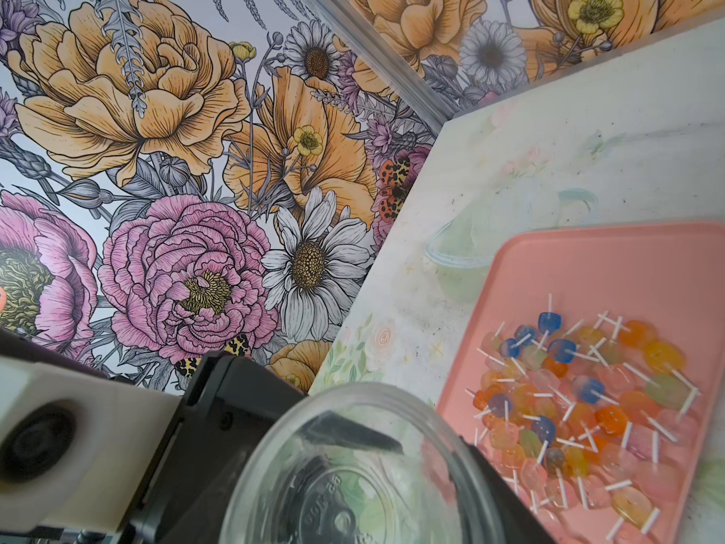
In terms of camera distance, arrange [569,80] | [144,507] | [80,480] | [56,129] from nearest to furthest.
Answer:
[80,480]
[144,507]
[569,80]
[56,129]

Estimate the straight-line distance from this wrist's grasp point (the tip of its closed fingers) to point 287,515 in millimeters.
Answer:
25

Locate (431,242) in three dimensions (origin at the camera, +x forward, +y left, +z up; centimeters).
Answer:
(57.4, -12.8, 4.9)

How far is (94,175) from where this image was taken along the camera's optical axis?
53.7 cm

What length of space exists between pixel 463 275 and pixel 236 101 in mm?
527

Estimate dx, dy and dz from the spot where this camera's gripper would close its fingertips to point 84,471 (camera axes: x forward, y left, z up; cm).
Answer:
(0.2, 9.0, -0.6)

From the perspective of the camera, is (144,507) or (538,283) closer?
(144,507)

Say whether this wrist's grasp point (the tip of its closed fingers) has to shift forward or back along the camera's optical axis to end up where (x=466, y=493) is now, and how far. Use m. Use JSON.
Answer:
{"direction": "back", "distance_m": 0.026}

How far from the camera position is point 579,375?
282 mm

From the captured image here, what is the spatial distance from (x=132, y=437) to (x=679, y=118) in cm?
50.4

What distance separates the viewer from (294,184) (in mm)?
670

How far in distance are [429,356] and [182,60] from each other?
0.645 metres

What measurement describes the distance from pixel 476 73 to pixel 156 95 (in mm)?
599

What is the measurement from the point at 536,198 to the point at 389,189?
39.1cm

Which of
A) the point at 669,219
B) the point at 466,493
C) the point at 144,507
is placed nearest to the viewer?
the point at 466,493

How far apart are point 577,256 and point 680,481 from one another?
0.198 metres

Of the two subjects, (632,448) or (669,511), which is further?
(632,448)

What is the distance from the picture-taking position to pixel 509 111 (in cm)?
55.1

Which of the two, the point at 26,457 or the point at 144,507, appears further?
the point at 144,507

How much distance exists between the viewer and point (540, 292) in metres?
0.352

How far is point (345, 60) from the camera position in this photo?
0.667 meters

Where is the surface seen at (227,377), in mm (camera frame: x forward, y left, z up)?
(139, 63, -46)

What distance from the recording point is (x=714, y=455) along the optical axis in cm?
20.4

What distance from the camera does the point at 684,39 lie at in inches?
13.99

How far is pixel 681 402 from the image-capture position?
0.731ft

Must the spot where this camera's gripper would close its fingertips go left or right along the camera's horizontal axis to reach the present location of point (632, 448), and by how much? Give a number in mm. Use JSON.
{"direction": "right", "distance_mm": 208}

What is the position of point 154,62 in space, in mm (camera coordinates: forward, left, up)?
(544, 367, 342)
